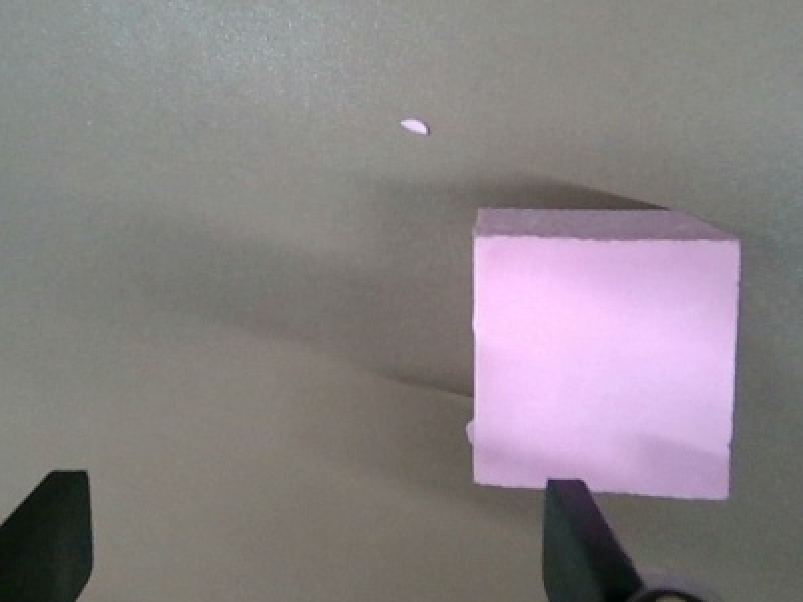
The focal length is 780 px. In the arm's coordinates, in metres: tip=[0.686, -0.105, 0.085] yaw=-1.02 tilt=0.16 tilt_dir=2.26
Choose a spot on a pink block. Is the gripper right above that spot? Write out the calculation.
Pink block: pixel (606, 307)
Going straight down, the gripper lands at: (380, 385)
Offset right in the image ≈ 0.062 m
Offset up in the image ≈ 0.040 m
Image right, in the arm's axes = (cos(yaw), sin(yaw)) = (cos(-1.02), sin(-1.02)) = (0.523, -0.852)
Image up, in the arm's axes = (-sin(yaw), cos(yaw)) = (0.852, 0.523)
Move = offset right · image right + offset up · image up = 0.062 · (0.523, -0.852) + 0.040 · (0.852, 0.523) = (0.067, -0.032) m
Goal = tip + move = (0.686, -0.105) + (0.067, -0.032) = (0.753, -0.137) m
Distance to move = √(0.067² + (-0.032)²) = 0.074 m
Lined up (within 0.02 m)? 0.074 ≥ 0.02, so no
